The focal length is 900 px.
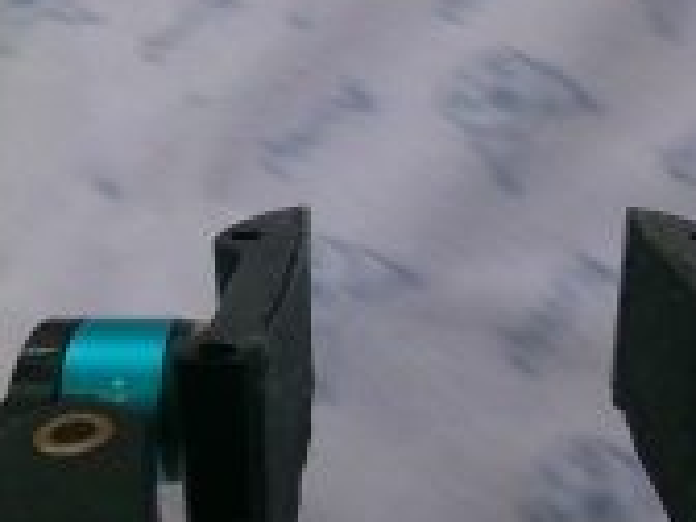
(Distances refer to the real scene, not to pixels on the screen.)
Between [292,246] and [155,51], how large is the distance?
131 millimetres

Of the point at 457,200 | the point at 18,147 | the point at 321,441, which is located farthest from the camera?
the point at 18,147

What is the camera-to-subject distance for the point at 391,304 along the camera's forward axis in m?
0.168

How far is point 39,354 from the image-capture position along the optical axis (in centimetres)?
8.2

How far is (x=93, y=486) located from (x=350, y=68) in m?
0.151

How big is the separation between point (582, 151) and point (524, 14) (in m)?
0.042

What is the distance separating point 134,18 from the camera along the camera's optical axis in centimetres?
22.0

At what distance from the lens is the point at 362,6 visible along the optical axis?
0.700 ft

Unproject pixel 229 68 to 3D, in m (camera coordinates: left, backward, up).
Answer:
(0.027, -0.207, 0.044)

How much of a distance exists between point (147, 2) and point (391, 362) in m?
0.117

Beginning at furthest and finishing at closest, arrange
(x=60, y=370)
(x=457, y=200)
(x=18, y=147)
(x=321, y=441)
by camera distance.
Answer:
(x=18, y=147) > (x=457, y=200) > (x=321, y=441) > (x=60, y=370)

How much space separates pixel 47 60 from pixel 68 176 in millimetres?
38

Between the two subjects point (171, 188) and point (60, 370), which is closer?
point (60, 370)

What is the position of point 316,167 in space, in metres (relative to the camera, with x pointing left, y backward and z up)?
(0.006, -0.188, 0.019)

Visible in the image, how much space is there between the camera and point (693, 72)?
0.190m

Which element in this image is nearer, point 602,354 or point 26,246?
point 602,354

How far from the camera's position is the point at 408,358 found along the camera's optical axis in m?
0.161

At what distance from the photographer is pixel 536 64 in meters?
0.196

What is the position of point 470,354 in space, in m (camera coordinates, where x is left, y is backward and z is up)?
(-0.022, -0.160, -0.017)

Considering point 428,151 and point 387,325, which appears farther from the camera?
point 428,151

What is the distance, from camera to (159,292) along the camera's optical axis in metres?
0.175

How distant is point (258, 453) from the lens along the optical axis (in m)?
0.076
